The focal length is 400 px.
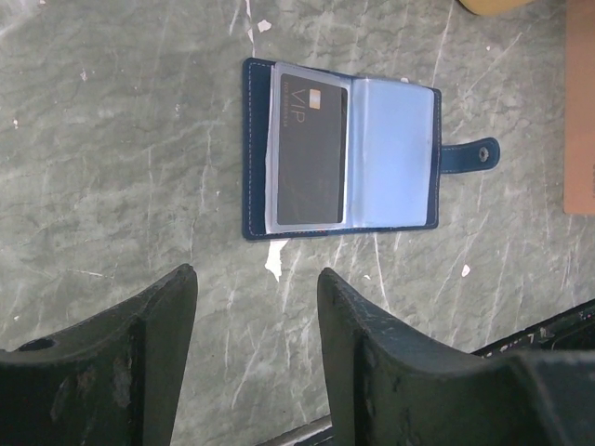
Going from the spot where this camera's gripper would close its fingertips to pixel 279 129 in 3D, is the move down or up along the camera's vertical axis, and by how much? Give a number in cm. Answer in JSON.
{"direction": "up", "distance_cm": 7.1}

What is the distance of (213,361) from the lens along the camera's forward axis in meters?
0.23

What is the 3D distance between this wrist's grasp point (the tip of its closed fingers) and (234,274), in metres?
0.09

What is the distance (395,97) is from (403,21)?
6.2cm

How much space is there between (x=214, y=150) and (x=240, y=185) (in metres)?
0.03

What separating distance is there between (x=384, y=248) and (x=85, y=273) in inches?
7.67

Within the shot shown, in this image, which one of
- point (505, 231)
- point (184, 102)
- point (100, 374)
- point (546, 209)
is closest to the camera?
point (100, 374)

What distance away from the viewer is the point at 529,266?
1.254 ft

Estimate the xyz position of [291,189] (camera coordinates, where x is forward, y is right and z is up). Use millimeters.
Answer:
(235, -4, 20)

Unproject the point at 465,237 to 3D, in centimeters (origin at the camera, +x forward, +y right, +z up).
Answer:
(33.5, 13.6, -1.2)

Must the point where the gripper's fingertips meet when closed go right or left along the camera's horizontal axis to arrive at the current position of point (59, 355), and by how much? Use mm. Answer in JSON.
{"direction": "left", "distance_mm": 25}

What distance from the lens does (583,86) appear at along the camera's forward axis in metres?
0.38

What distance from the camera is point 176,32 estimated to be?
0.688ft

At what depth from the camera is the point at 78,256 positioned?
0.632ft

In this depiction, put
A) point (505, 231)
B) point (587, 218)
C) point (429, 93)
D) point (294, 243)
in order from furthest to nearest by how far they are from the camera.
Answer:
point (587, 218) → point (505, 231) → point (429, 93) → point (294, 243)

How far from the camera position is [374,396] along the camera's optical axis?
69mm

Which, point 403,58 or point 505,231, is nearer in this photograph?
point 403,58

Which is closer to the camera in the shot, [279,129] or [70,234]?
[70,234]

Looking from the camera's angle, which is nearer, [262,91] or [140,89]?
[140,89]

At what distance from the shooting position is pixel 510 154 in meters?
0.36

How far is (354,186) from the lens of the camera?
26.3 centimetres

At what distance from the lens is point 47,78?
0.594 feet

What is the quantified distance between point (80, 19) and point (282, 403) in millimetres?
246

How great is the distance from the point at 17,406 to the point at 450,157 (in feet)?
1.00

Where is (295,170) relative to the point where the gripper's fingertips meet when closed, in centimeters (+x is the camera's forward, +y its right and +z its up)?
(8.8, 1.4, 4.9)

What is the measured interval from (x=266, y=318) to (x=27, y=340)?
128 mm

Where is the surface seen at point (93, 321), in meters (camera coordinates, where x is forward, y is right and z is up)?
(0.089, -0.047, -0.023)
